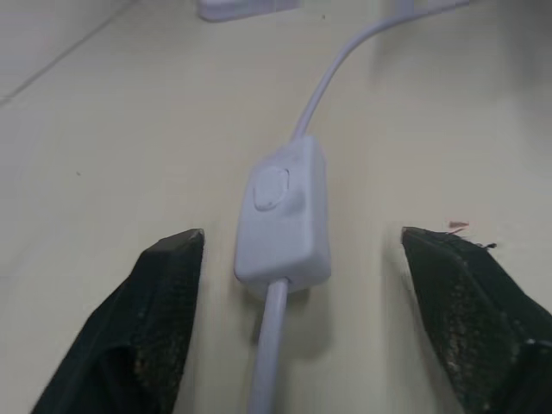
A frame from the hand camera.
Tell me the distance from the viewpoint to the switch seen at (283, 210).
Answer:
Roughly 3.6 inches.
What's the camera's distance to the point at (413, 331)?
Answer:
It's about 3.7 inches away.
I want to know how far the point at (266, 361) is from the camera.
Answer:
Roughly 2.9 inches.
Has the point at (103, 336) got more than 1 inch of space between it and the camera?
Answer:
yes
